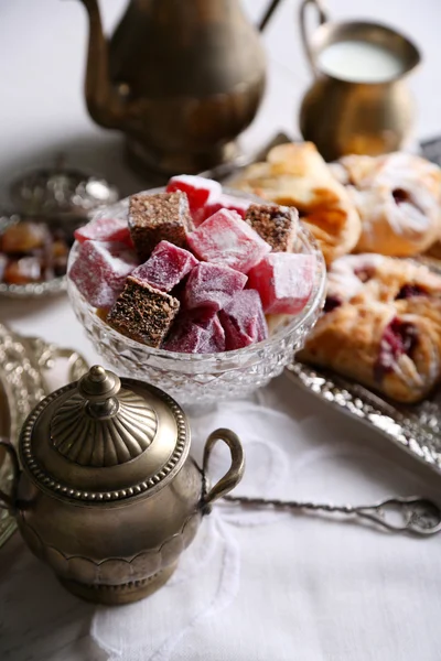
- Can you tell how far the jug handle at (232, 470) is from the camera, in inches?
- 20.8 inches
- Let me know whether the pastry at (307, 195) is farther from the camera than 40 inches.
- No
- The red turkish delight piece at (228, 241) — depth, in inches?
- 22.8 inches
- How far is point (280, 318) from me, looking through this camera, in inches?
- 23.7 inches
